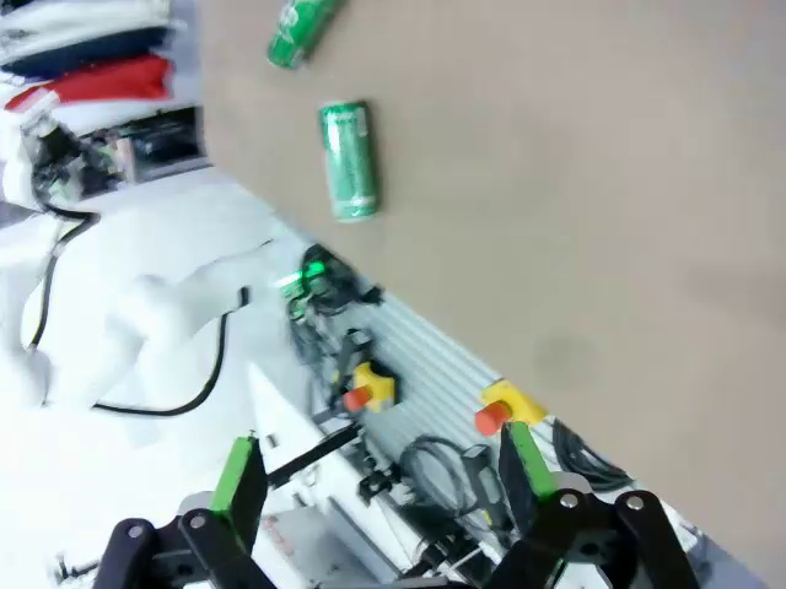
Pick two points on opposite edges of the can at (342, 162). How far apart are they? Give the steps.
True size ≈ 5.1 cm
Edges: (325, 164), (371, 159)
Size in the image = √((371 - 325)² + (164 - 159)²) = 46 px
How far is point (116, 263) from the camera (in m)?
1.665
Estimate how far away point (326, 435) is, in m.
1.057
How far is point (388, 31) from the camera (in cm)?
39.4
